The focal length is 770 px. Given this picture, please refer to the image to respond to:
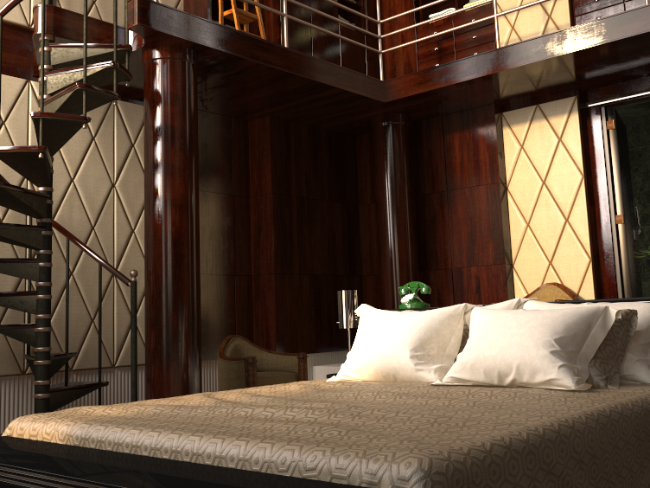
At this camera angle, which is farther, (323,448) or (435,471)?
(323,448)

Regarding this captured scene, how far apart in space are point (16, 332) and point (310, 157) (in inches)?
112

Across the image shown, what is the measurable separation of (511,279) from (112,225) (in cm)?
288

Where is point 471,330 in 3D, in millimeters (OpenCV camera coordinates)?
(502, 297, 2646)

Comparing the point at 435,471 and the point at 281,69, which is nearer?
the point at 435,471

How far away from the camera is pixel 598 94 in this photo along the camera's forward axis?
5482mm

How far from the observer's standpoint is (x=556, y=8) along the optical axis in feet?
18.3

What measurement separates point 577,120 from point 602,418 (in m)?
3.95

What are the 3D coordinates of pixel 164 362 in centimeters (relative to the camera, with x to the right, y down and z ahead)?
(-86, 63, 415)

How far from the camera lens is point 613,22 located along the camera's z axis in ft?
14.9

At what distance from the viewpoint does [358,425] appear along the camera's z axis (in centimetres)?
177

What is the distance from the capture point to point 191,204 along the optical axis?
4.30 meters

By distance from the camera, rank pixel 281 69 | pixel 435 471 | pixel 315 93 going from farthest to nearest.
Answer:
pixel 315 93 → pixel 281 69 → pixel 435 471

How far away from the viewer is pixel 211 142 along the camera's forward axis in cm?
570

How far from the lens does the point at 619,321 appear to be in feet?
8.38

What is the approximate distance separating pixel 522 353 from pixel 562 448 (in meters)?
0.75

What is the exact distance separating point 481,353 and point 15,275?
2547 mm

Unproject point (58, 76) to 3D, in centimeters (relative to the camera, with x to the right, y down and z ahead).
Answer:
(-143, -90, 407)

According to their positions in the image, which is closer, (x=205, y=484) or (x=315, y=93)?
(x=205, y=484)

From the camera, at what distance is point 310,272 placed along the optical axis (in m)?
6.05

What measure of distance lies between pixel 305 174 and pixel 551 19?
2189 millimetres

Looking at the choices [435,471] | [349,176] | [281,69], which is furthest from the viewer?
[349,176]

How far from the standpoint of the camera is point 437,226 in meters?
6.06
